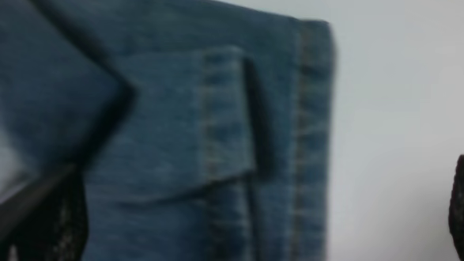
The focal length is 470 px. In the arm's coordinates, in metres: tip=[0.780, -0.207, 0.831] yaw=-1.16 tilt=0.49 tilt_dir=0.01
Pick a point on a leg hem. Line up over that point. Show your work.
Leg hem: pixel (226, 138)
Spot straight below the gripper: (223, 157)
Gap right in the image ≈ 0.001 m
Gap up in the image ≈ 0.008 m
Image right, in the arm's axes = (cos(yaw), sin(yaw)) = (cos(-1.16), sin(-1.16)) = (0.399, -0.917)
Image up, in the arm's axes = (-sin(yaw), cos(yaw)) = (0.917, 0.399)
Move = gap right × image right + gap up × image up = 0.001 × (0.399, -0.917) + 0.008 × (0.917, 0.399) = (0.008, 0.002) m
New position = tip + move = (0.780, -0.207) + (0.008, 0.002) = (0.788, -0.205) m
Distance to move = √(0.008² + 0.002²) = 0.008 m
Lined up before the move (within 0.02 m)? 0.008 < 0.02, so yes
